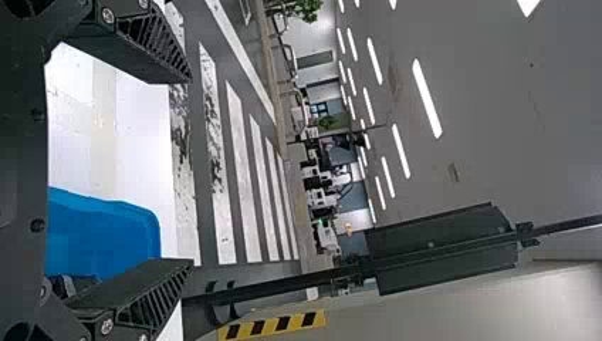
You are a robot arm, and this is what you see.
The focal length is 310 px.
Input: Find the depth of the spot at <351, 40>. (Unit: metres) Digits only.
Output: 7.355
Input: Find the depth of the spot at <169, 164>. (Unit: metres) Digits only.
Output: 0.615
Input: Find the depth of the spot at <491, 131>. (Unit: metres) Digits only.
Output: 3.092
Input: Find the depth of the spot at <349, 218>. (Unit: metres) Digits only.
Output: 8.810
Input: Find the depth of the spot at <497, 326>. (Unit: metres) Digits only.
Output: 1.996
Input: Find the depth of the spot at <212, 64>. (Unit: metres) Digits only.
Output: 3.497
